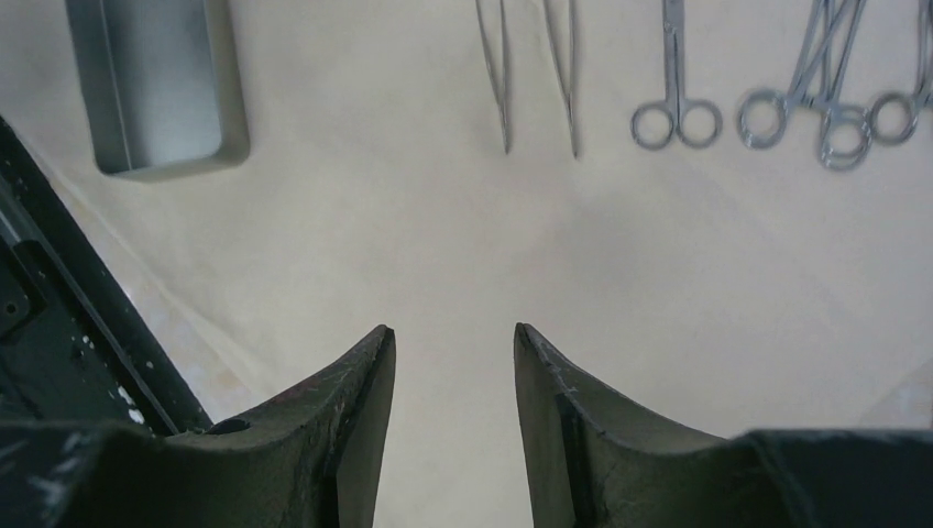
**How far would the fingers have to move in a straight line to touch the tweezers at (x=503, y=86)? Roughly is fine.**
~20cm

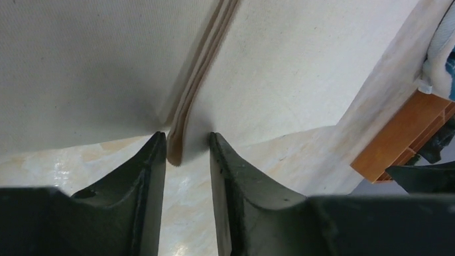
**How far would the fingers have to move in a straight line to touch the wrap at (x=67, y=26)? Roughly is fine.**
~8cm

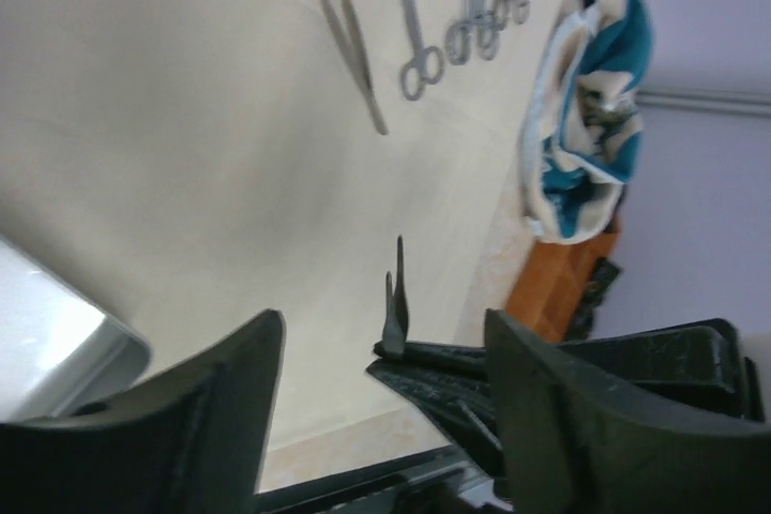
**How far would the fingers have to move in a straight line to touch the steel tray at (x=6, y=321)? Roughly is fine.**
~17cm

